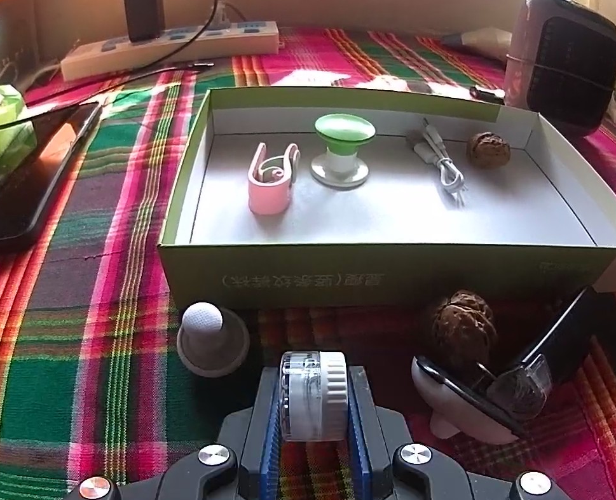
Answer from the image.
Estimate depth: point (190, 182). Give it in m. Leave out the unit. 0.180
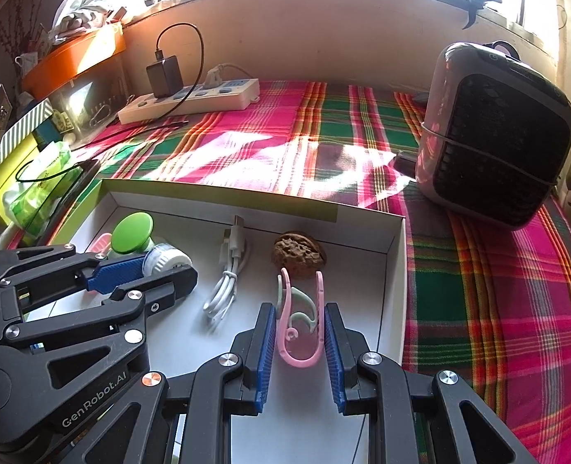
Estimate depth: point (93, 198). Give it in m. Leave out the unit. 0.174
